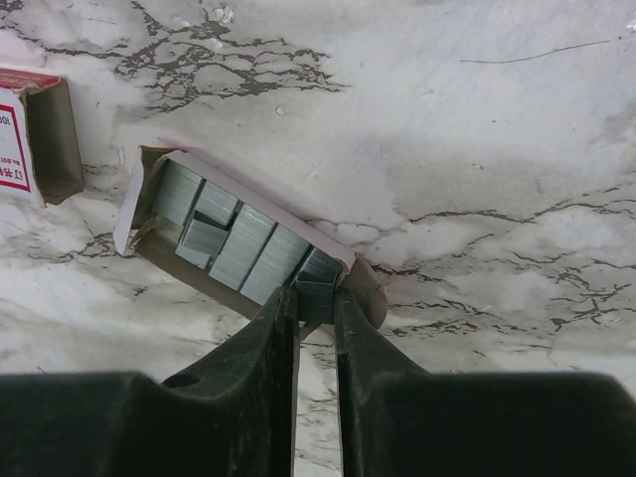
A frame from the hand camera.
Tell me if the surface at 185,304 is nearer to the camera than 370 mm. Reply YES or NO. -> YES
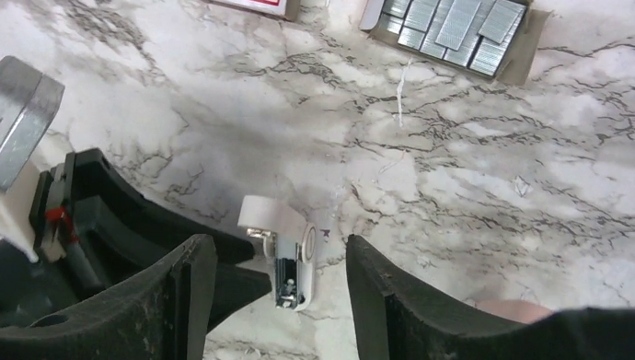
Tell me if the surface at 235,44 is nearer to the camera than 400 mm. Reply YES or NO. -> YES
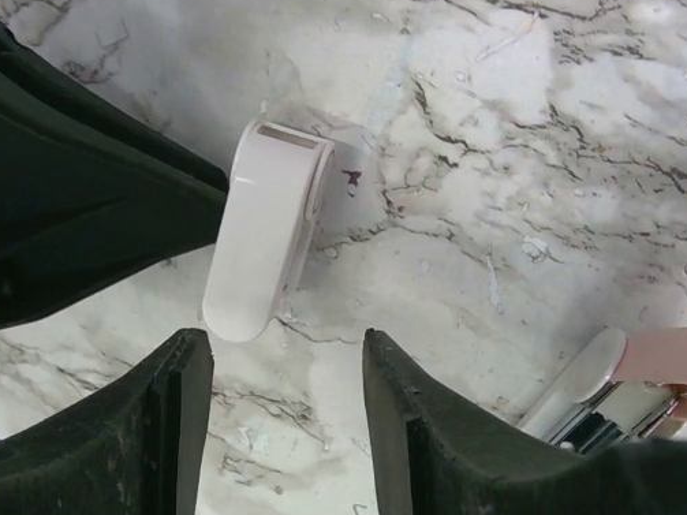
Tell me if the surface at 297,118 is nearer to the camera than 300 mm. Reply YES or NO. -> YES
